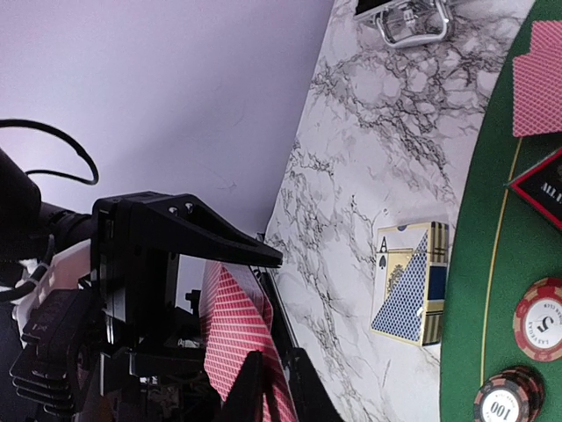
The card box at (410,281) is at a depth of 20.5cm.
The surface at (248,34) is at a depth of 48.7cm.
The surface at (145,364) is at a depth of 15.0cm.
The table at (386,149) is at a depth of 29.0cm.
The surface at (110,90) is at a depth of 47.4cm.
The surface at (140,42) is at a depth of 45.0cm.
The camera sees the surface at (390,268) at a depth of 23.0cm.
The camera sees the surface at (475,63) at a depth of 18.3cm.
